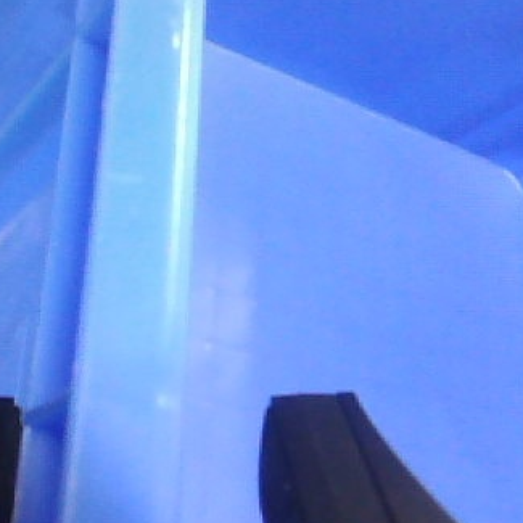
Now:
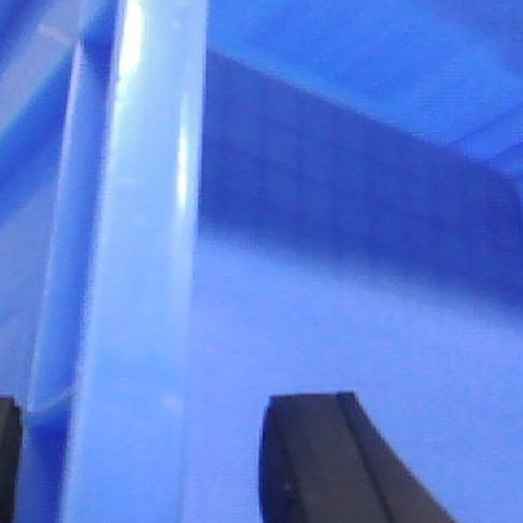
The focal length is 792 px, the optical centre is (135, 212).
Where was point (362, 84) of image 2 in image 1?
[366, 81]
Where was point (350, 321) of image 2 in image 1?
[354, 319]
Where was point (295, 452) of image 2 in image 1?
on the gripper
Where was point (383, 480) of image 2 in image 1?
on the gripper
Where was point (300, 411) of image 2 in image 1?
on the gripper
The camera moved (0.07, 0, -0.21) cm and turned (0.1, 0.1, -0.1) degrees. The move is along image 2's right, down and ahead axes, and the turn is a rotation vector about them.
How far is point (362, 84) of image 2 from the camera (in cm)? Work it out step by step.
Match in image 1: (366, 81)
Lens distortion: small
Corrected for the turn = (366, 81) rotated by (-0.1, -0.1, 0.1) degrees = (365, 83)
Disparity in x = 365 - 362 = 3 px, too small to triangulate
Depth by eye ≈ 34.7 cm
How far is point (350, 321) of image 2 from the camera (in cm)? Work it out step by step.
Match in image 1: (354, 319)
Lens distortion: small
Corrected for the turn = (354, 319) rotated by (-0.1, -0.1, 0.1) degrees = (352, 321)
Disparity in x = 352 - 350 = 2 px, too small to triangulate
Depth by eye ≈ 32.4 cm
